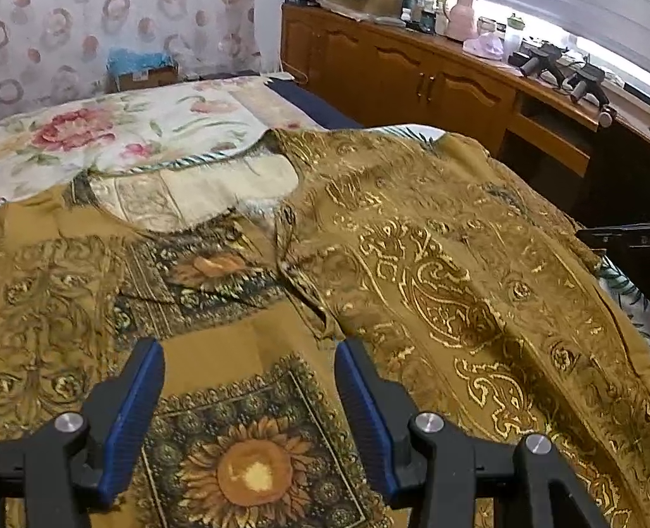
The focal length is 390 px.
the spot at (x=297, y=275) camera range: 23.1 centimeters
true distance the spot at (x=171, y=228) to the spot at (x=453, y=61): 135.4 centimeters
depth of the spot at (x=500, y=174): 39.0 centimeters
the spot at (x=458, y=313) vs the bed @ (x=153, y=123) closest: The spot at (x=458, y=313)
